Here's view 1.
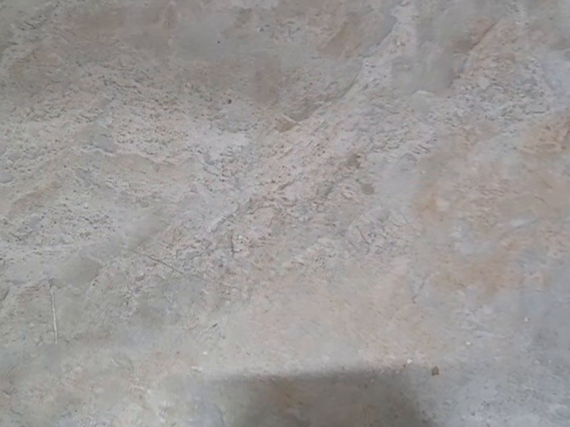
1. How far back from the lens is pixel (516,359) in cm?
Pixel (516,359) sits about 27.8 cm away.
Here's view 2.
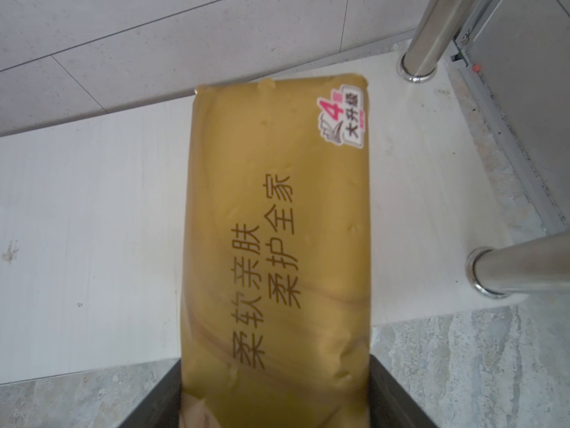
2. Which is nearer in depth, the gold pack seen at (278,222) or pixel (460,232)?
That's the gold pack seen at (278,222).
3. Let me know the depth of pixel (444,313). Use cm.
I'd say 15.7 cm.
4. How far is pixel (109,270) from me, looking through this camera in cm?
17.8 cm or so.
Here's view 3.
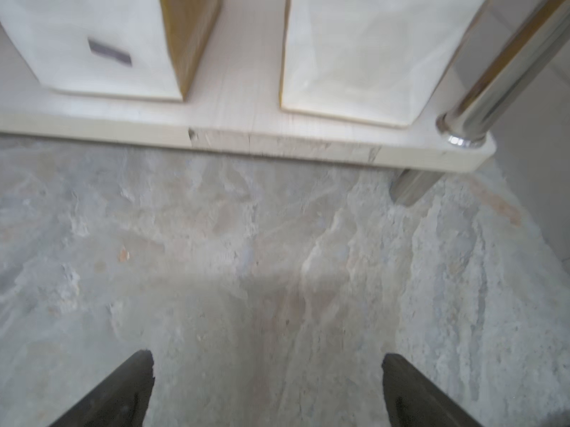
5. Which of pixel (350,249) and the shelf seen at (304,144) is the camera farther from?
It would be pixel (350,249).
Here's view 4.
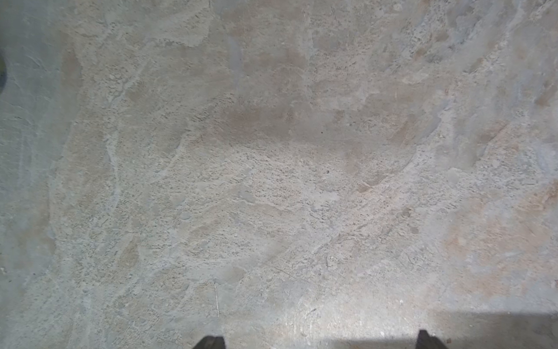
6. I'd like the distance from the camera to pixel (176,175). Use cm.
About 21.5 cm from the camera.
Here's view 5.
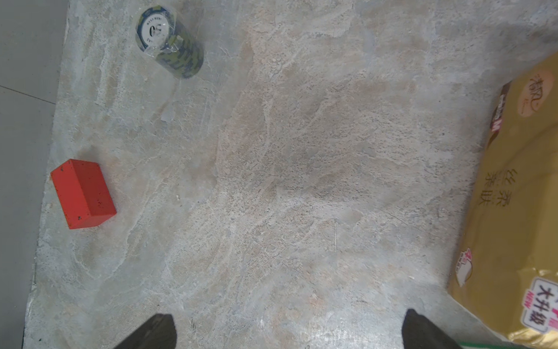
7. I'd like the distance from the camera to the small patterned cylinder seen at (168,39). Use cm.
Estimated at 21.1 cm.
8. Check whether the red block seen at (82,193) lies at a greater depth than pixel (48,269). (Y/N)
N.
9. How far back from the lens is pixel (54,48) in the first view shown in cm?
Somewhere near 23.1 cm.
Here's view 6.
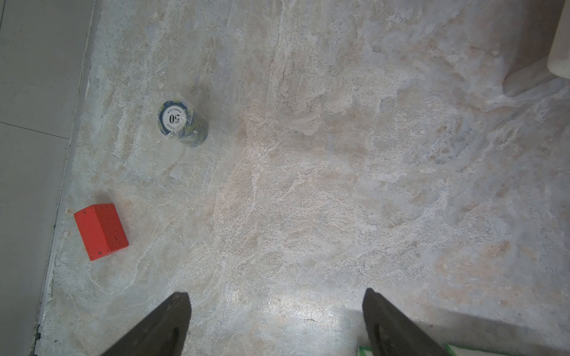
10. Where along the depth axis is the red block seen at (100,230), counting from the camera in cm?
Maybe 23.3 cm.
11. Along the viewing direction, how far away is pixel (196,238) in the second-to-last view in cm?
About 24.1 cm.
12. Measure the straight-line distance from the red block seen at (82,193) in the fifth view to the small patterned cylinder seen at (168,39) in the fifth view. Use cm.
15.5 cm or so.
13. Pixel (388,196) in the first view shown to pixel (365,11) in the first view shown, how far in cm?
Approximately 7.8 cm.
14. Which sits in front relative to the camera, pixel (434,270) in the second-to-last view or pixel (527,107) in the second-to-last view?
I'd say pixel (527,107) in the second-to-last view.
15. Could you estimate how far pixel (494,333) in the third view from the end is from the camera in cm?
Roughly 18.4 cm.
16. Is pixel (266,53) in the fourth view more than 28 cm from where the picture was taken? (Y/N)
N.
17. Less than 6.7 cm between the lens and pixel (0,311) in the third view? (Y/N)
N.
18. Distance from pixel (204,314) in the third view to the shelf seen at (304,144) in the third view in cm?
Best guess: 12.0 cm.
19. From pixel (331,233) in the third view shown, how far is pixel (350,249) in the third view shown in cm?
About 1.8 cm apart.
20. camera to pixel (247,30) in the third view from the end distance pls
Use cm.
Roughly 20.0 cm.
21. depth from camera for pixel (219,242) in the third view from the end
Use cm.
The camera is 21.4 cm from pixel (219,242) in the third view from the end.
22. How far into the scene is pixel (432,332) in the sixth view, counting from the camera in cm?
About 23.7 cm.
